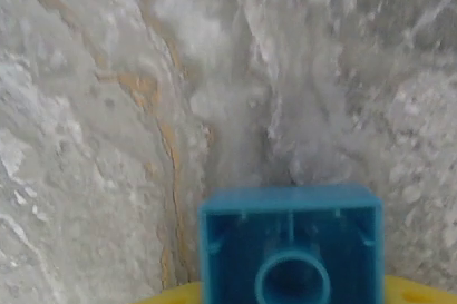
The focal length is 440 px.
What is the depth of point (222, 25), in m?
0.098
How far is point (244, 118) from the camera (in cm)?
9.8
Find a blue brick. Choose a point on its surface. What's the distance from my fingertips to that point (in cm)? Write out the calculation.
Where the fingertips would meet: at (292, 298), depth ~ 9.3 cm
Blue brick: at (292, 255), depth ~ 7.4 cm
Forward = object depth - fingertip depth = 7.4 - 9.3 = -1.9 cm
Right of the fingertips ~ 0.0 cm
Down from the fingertips ~ -1.5 cm
Total distance = sqrt(forward**2 + right**2 + down**2) = sqrt((-1.9)**2 + 0.0**2 + (-1.5)**2) = 2.4 cm
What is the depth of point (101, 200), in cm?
9.9
